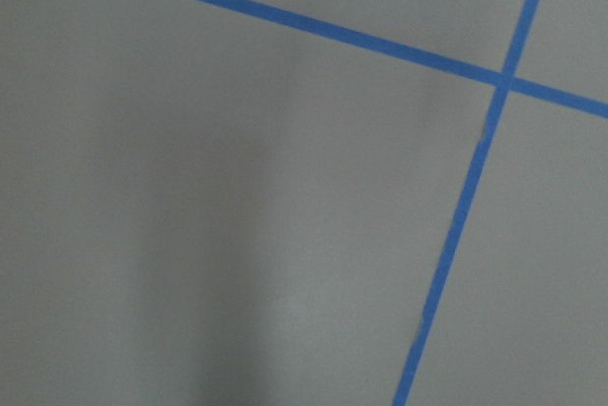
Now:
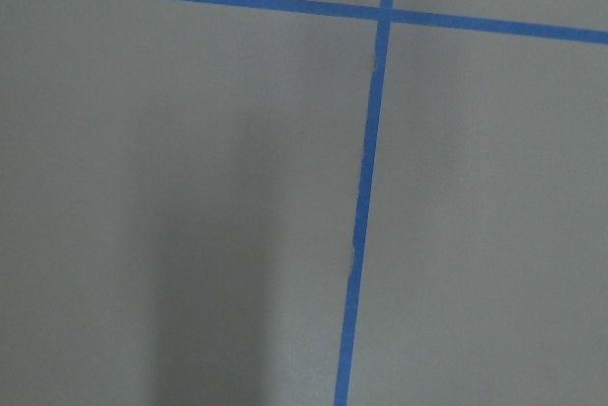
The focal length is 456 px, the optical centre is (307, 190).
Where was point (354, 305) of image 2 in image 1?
[412, 373]
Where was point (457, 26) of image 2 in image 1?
[578, 107]
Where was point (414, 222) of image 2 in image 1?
[487, 302]
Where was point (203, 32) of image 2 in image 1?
[306, 64]
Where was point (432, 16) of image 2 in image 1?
[555, 92]
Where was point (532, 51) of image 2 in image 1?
out of view
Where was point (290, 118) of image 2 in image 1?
[383, 175]
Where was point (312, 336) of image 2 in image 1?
[364, 395]
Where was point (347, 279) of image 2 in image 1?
[410, 346]
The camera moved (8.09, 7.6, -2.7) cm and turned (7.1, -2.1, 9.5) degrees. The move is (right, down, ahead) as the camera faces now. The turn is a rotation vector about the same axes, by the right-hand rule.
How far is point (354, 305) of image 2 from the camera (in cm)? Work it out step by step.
Same point in image 1: (412, 373)
Lens distortion: small
Without the rotation = (412, 373) rotated by (-7.1, 2.1, -9.5) degrees = (472, 421)
Disparity in x = 472 - 354 = 118 px
Pixels from centre = 472 - 307 = 165 px
Depth = (focal length · move right - pixels from centre · move ahead) / disparity = (456 · 8.09 - 165 · (-2.7)) / 118 = (3689.04 - (-445.5)) / 118 = 4134.54 / 118 = 35.0 cm
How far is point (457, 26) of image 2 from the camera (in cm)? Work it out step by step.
Same point in image 1: (578, 107)
Lens distortion: small
Without the rotation = (578, 107) rotated by (-7.1, 2.1, -9.5) degrees = (582, 118)
Disparity in x = 582 - 457 = 125 px
Pixels from centre = 582 - 307 = 275 px
Depth = (focal length · move right - pixels from centre · move ahead) / disparity = (456 · 8.09 - 275 · (-2.7)) / 125 = (3689.04 - (-742.5)) / 125 = 4431.54 / 125 = 35.5 cm
